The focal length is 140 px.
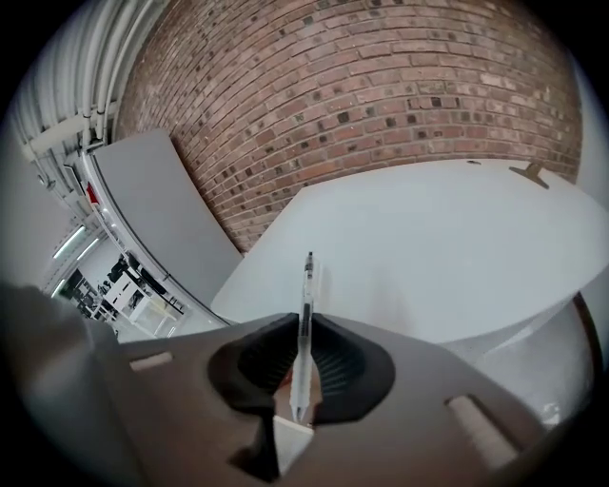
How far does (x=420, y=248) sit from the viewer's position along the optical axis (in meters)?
0.18

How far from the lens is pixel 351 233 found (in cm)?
27.1

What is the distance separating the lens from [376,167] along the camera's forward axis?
53.3 cm

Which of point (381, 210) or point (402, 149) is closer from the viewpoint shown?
point (381, 210)

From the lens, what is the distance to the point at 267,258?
29.4 cm

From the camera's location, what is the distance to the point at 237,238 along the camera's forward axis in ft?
3.78

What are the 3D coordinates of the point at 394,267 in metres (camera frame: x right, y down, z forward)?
(0.128, 0.036, 0.181)

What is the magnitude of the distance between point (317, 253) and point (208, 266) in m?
0.94

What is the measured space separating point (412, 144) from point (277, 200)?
0.71 meters

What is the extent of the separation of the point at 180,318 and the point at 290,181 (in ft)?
6.83

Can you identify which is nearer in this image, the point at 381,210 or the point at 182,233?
the point at 381,210

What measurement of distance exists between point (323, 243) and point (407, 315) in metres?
0.19

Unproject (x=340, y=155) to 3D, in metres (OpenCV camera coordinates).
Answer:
(0.155, -0.376, 0.549)

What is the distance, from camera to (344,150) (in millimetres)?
530

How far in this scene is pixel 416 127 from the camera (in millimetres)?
372

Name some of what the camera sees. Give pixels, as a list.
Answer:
- clear pen [304, 333]

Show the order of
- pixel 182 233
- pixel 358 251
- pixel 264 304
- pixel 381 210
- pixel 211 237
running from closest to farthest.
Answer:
1. pixel 264 304
2. pixel 358 251
3. pixel 381 210
4. pixel 182 233
5. pixel 211 237

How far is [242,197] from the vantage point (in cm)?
85.7
